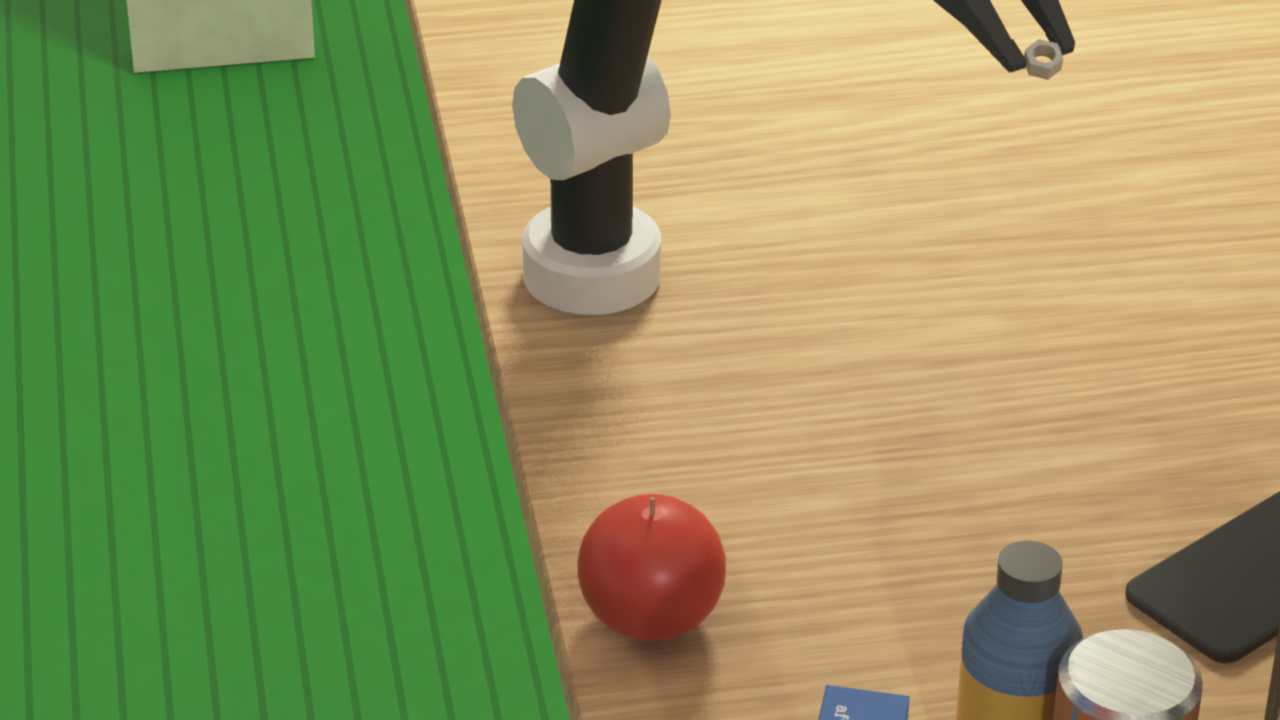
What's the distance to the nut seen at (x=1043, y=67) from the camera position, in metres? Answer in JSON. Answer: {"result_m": 1.49}
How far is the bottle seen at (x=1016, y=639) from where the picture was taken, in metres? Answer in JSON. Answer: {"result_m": 1.50}
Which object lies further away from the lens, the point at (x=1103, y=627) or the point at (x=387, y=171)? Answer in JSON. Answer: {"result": "point at (x=387, y=171)"}
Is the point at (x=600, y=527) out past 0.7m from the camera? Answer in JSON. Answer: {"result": true}
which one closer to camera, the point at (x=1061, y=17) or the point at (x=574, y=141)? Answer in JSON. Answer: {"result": "point at (x=1061, y=17)"}
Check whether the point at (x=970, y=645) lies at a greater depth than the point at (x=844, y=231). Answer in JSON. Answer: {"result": false}
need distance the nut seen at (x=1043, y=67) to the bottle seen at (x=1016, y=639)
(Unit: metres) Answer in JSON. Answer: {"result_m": 0.27}
